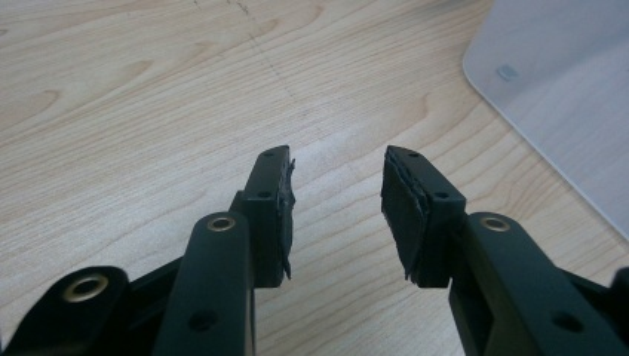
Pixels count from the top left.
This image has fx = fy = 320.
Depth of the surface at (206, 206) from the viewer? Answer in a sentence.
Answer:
From the viewpoint of this photo, the surface at (206, 206) is 14.9 centimetres away.
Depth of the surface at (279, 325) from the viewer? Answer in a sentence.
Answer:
From the viewpoint of this photo, the surface at (279, 325) is 12.8 centimetres away.
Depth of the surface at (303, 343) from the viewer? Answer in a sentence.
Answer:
From the viewpoint of this photo, the surface at (303, 343) is 12.6 centimetres away.
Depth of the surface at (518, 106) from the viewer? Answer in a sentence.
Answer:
From the viewpoint of this photo, the surface at (518, 106) is 18.6 centimetres away.
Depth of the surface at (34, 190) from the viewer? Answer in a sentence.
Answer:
From the viewpoint of this photo, the surface at (34, 190) is 14.8 centimetres away.
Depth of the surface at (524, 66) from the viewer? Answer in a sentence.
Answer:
From the viewpoint of this photo, the surface at (524, 66) is 20.0 centimetres away.
